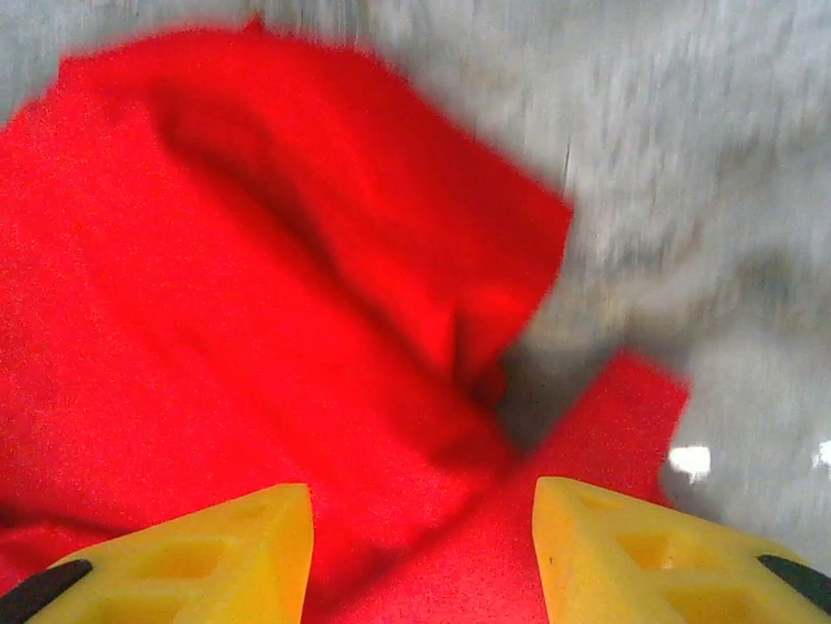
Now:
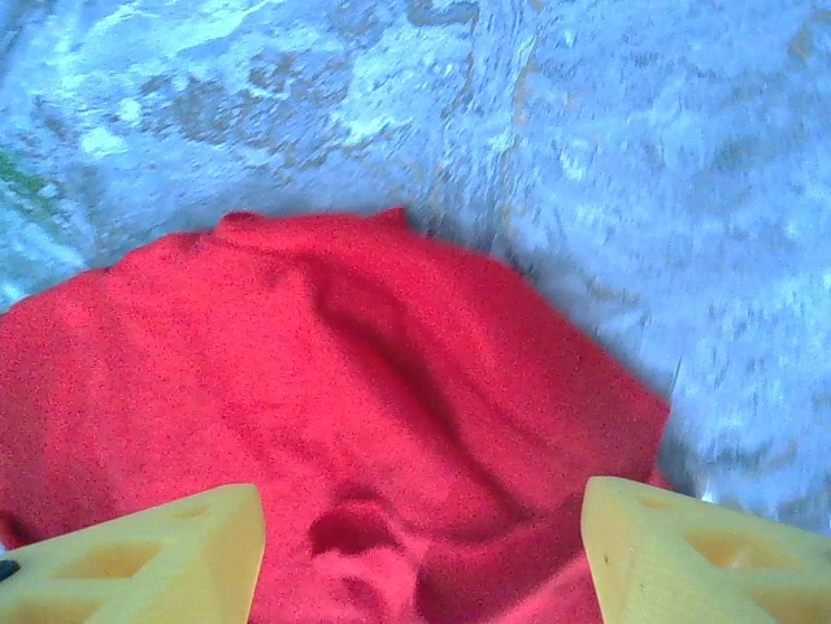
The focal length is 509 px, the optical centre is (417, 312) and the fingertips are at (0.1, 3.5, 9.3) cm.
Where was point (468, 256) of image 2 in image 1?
[331, 58]
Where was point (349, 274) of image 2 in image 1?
[198, 100]
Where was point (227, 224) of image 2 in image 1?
[65, 65]
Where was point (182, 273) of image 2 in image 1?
[32, 143]
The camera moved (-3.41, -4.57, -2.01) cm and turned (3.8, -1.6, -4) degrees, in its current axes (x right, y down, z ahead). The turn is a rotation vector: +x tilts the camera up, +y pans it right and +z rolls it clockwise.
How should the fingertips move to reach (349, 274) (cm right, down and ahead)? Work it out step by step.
Same point in image 1: (198, 100)
Lens distortion: small
Corrected for the turn = (198, 100) rotated by (-3.8, 1.6, 4) degrees = (233, 127)
Parallax in y = 127 - 274 = -147 px
Pixels from centre = 127 - 312 = -185 px
Depth = (focal length * move down - pixels from centre * move ahead) / parallax = (509 * (-4.57) - (-185) * (-2.01)) / (-147) = (-2326.13 - 371.85) / (-147) = -2697.98 / (-147) = 18.4 cm
Right of the camera = (x - centre x) * depth / focal length = (349 - 417) * 18.4 / 509 = -2.5 cm
Down from the camera = (y - centre y) * depth / focal length = (274 - 312) * 18.4 / 509 = -1.4 cm
Offset = (right, down, depth) - fingertips = (-2.5, -1.4, 18.4) - (0.1, 3.5, 9.3) = (-2.6, -4.9, 9.1) cm
Between the fingers? no
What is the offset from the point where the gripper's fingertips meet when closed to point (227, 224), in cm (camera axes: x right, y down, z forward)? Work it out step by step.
Same point in image 1: (65, 65)
Lens distortion: small
Corrected for the turn = (65, 65) rotated by (-3.8, 1.6, 4) degrees = (112, 87)
Parallax in y = 87 - 224 = -137 px
Pixels from centre = 87 - 312 = -225 px
Depth = (focal length * move down - pixels from centre * move ahead) / parallax = (509 * (-4.57) - (-225) * (-2.01)) / (-137) = (-2326.13 - 452.25) / (-137) = -2778.38 / (-137) = 20.3 cm
Right of the camera = (x - centre x) * depth / focal length = (227 - 417) * 20.3 / 509 = -7.6 cm
Down from the camera = (y - centre y) * depth / focal length = (224 - 312) * 20.3 / 509 = -3.5 cm
Offset = (right, down, depth) - fingertips = (-7.6, -3.5, 20.3) - (0.1, 3.5, 9.3) = (-7.7, -7.0, 11.0) cm
Between the fingers? no
